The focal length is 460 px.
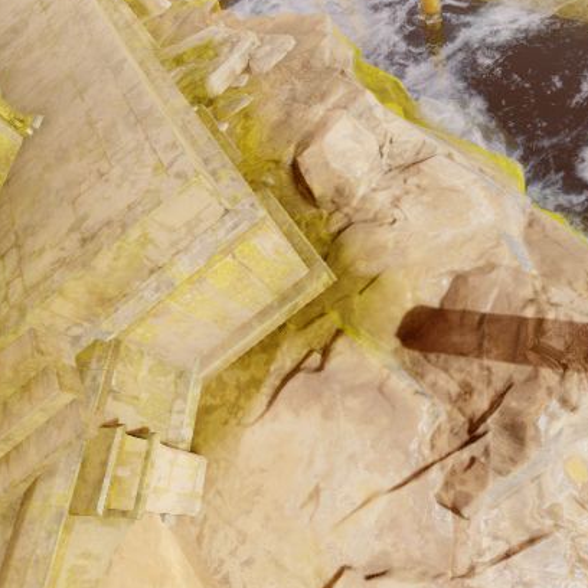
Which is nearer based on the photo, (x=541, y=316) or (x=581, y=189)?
(x=541, y=316)

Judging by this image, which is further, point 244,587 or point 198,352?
point 198,352

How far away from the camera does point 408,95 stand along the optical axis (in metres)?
6.82

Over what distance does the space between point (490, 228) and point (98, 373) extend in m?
3.52

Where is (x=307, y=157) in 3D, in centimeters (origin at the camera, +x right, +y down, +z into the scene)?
(16, -138, 485)

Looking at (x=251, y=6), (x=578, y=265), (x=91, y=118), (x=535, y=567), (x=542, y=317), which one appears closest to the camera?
(x=535, y=567)

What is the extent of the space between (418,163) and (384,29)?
19.8 ft

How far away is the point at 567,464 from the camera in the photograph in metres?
3.13

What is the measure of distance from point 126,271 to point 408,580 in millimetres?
3062

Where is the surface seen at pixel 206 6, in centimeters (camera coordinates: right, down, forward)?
(-144, -490, 843)

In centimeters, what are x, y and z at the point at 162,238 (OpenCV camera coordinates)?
(-96, -40, 355)

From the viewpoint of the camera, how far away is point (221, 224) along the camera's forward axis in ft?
11.9

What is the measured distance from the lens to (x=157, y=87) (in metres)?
5.12

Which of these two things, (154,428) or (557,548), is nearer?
(557,548)

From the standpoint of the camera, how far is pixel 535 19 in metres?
6.73

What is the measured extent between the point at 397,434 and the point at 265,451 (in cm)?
113

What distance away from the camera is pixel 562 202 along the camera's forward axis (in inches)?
217

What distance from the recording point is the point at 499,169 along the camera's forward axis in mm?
5062

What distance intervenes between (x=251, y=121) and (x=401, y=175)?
219cm

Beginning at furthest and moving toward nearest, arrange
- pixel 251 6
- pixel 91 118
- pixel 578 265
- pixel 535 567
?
pixel 251 6 → pixel 91 118 → pixel 578 265 → pixel 535 567

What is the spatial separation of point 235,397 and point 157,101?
9.04 ft

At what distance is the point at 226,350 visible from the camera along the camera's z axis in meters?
4.29

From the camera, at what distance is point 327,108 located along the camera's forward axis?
5.21 m
